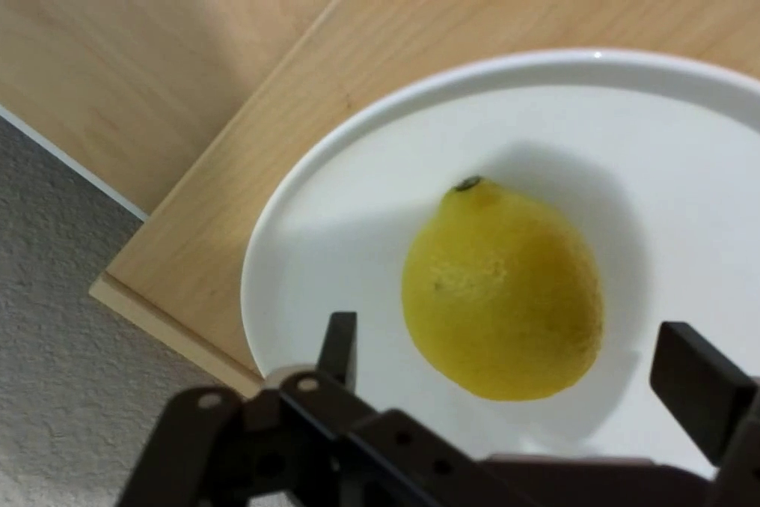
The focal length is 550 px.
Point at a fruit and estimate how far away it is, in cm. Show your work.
Position in the image: (504, 299)
Opposite edges: (417, 234), (595, 358)
Span in the image = sqrt((595 - 417)^2 + (358 - 234)^2) = 217 px
Actual span: about 7.4 cm
Depth = focal length * actual span / span in the image = 550 * 7.4 / 217 = 18.8 cm
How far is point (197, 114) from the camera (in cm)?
24.9
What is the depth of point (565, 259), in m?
0.178
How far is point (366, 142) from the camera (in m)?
0.194
